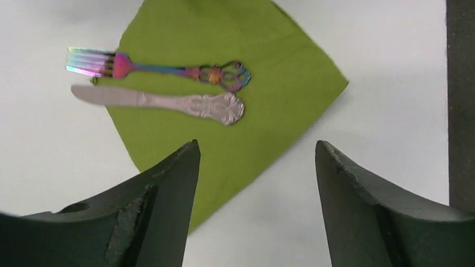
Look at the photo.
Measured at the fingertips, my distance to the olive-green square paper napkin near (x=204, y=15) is 0.16 meters.
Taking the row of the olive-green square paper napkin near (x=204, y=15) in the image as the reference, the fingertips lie below it.
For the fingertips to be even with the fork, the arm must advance 0.18 meters.
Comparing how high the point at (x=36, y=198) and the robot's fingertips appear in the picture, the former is lower.
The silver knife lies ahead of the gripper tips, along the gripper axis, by 0.08 meters.
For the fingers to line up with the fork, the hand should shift 0.18 meters left.
